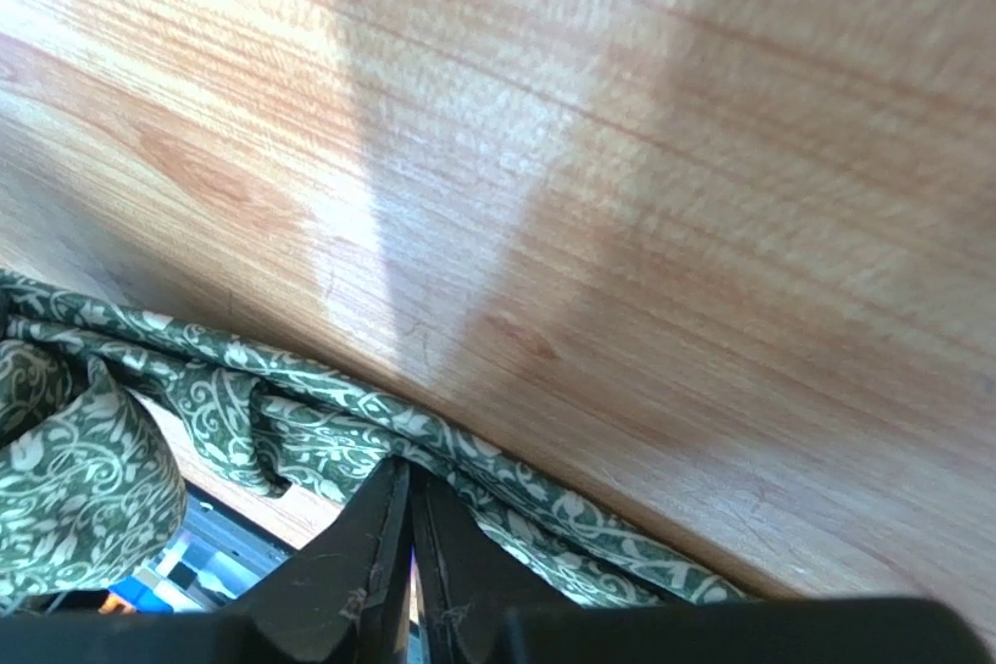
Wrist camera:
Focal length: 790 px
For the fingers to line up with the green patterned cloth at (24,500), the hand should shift 0.074 m to the left.
